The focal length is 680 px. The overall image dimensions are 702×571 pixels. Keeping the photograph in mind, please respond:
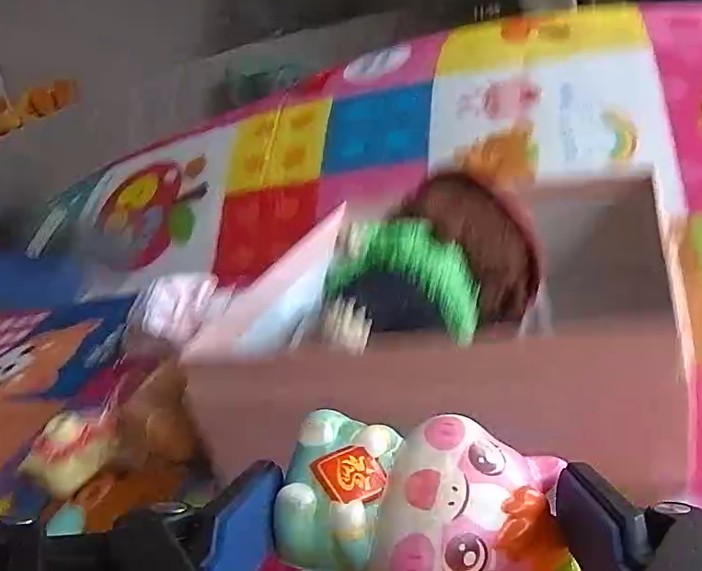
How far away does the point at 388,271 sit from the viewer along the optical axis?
0.890 feet

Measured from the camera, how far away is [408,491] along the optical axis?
11.6cm

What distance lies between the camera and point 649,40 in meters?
0.54

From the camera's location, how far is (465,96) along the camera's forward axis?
1.926ft

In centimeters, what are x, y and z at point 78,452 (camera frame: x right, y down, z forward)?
(-14.1, 8.4, 32.6)

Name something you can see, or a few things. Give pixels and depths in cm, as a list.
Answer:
- small cream toy (77, 460): 32.5 cm

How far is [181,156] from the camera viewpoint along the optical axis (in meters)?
0.70

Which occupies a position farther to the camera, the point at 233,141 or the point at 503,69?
the point at 233,141

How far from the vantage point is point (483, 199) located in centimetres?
29.9

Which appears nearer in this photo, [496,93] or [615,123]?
[615,123]

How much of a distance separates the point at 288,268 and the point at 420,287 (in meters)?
0.11

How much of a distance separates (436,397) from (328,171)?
1.293 feet

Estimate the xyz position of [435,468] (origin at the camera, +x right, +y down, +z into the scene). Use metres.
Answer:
(0.015, 0.032, 0.118)

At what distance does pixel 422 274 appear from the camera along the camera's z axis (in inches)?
10.63

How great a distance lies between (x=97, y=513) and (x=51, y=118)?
1465 mm

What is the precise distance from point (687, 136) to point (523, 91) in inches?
5.83

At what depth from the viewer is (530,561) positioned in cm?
11.0

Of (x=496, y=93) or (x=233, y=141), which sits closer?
(x=496, y=93)
